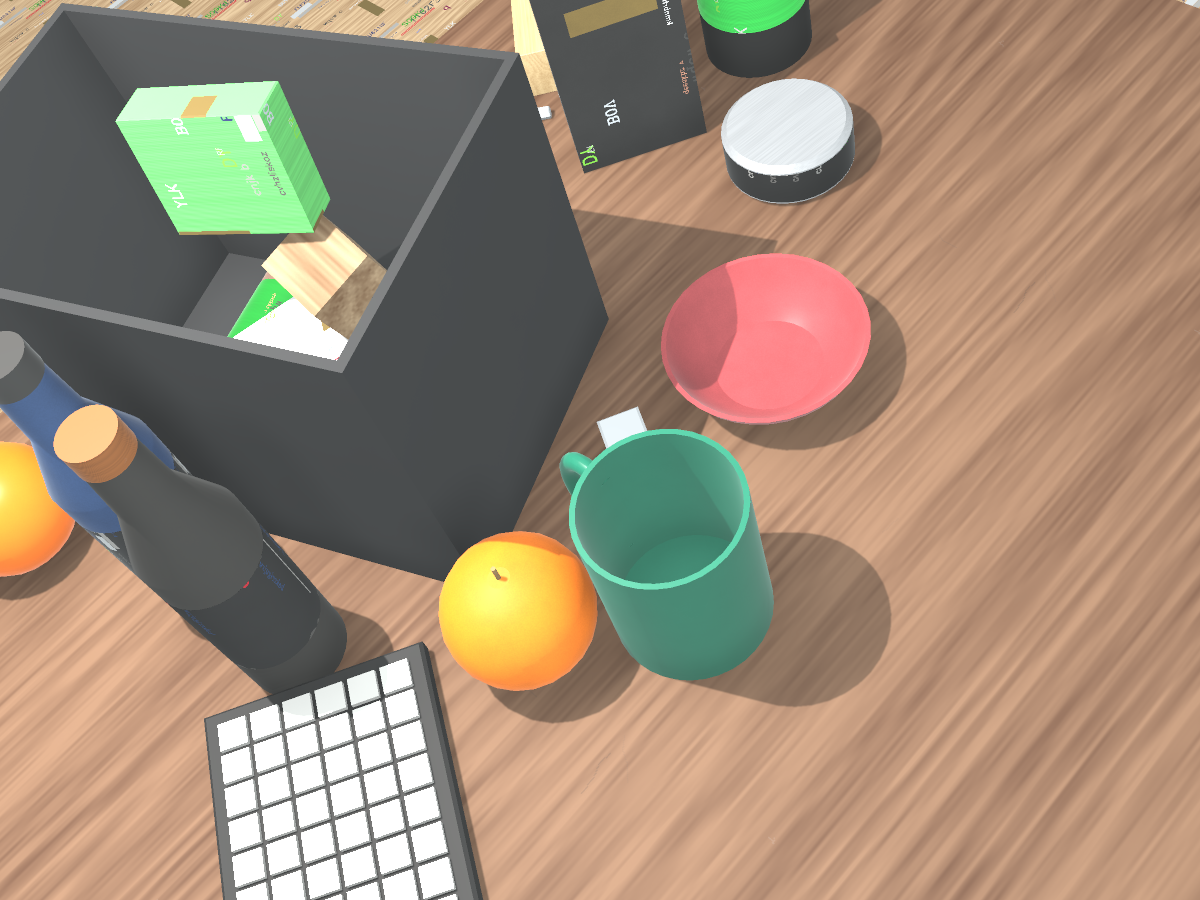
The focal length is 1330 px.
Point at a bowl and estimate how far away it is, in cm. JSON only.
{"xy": [766, 338], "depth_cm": 80.6}
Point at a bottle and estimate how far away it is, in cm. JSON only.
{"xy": [206, 556], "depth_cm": 63.0}
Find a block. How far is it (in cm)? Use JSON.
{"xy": [327, 275], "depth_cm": 71.7}
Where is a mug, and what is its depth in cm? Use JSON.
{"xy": [669, 535], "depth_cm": 74.2}
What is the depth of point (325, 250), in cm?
72.2
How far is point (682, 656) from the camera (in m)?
0.677
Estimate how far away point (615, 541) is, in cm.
71.1
